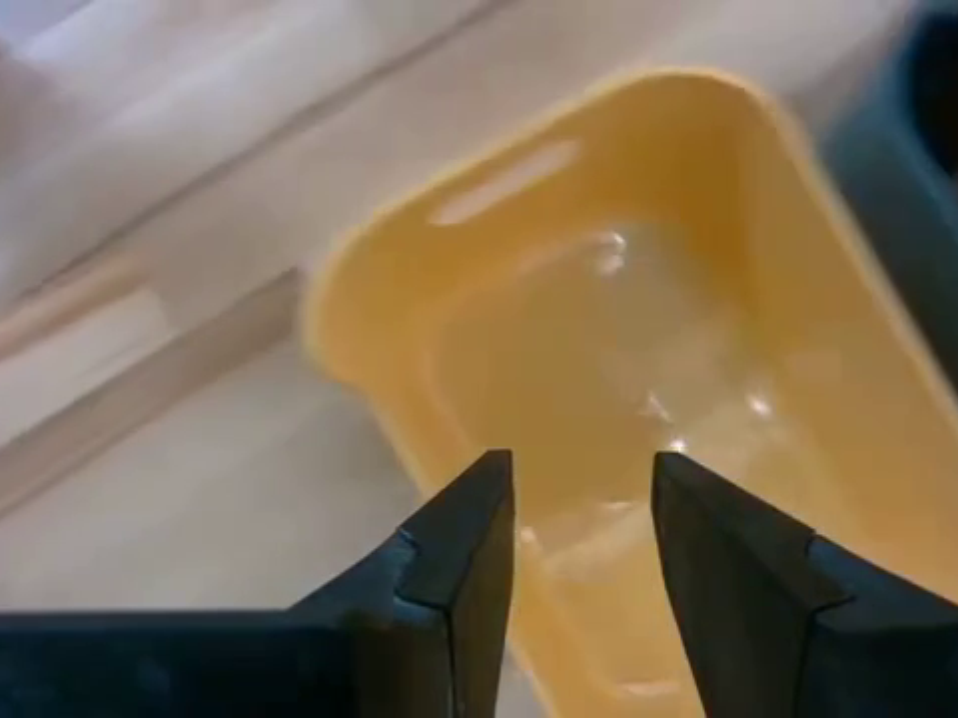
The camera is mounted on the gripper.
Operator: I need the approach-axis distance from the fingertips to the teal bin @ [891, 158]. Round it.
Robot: Around 9 centimeters to go.
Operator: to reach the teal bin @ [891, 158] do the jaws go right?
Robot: yes
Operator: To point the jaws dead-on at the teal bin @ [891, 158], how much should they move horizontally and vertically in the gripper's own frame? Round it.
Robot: You'd move 9 centimeters right and 5 centimeters up.
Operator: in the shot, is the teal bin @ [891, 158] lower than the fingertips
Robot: No.
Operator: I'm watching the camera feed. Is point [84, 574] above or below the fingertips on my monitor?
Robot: Point [84, 574] appears below the fingertips in the photo.
